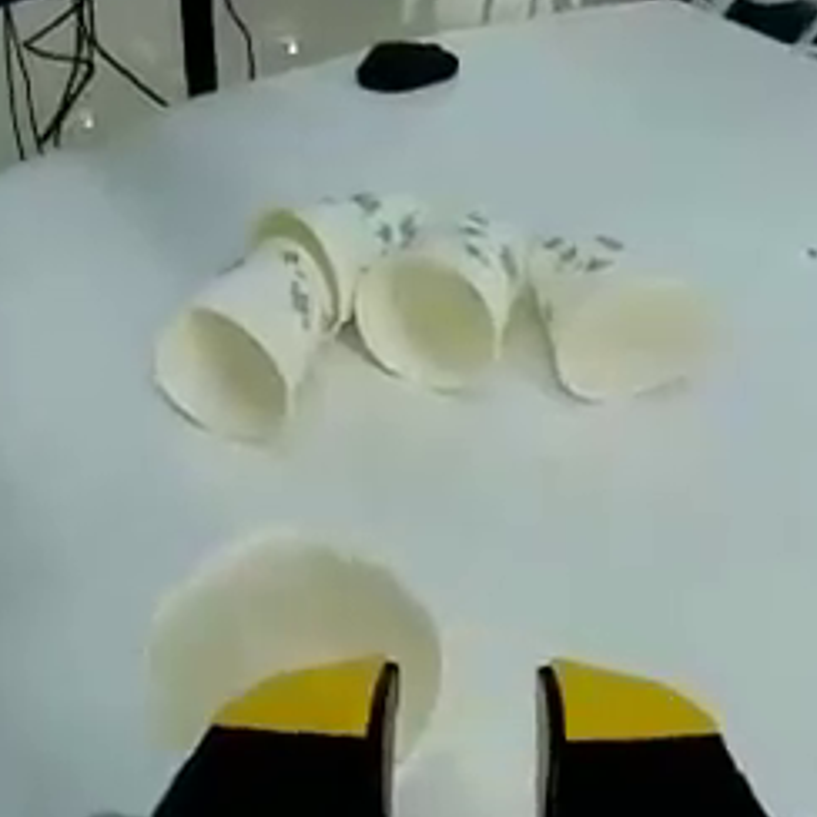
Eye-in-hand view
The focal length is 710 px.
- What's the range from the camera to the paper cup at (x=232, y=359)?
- It's roughly 29.3 cm from the lens.
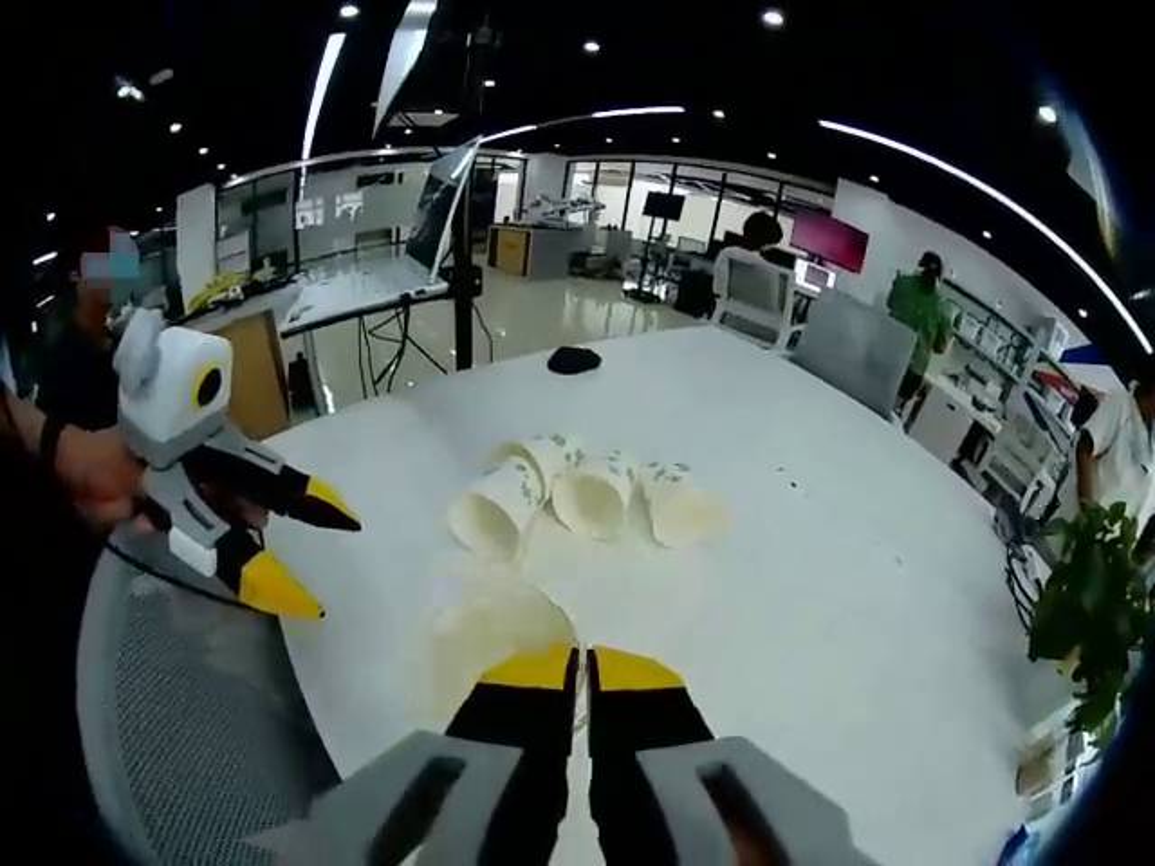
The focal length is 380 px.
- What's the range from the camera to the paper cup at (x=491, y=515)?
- It's roughly 30.9 cm from the lens.
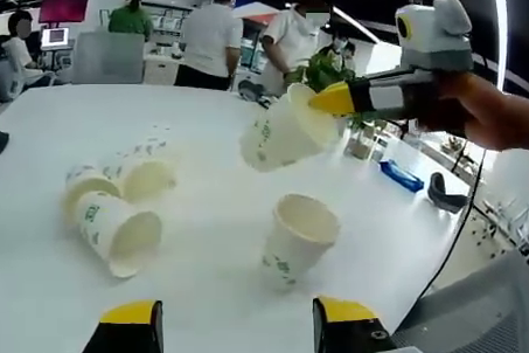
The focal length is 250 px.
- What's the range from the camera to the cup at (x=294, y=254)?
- It's roughly 22.1 cm from the lens.
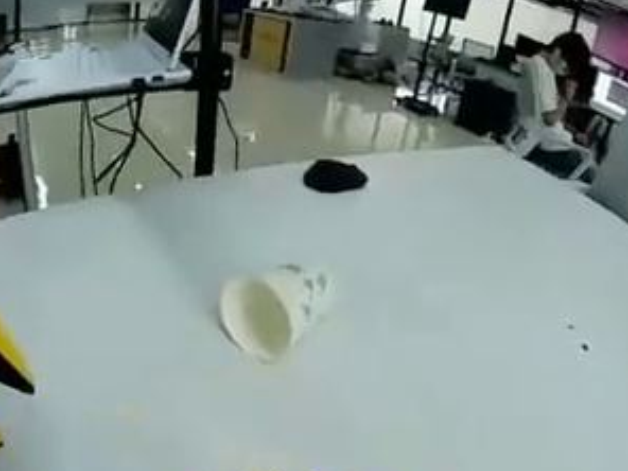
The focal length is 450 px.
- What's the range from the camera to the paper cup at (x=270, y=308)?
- It's roughly 34.8 cm from the lens.
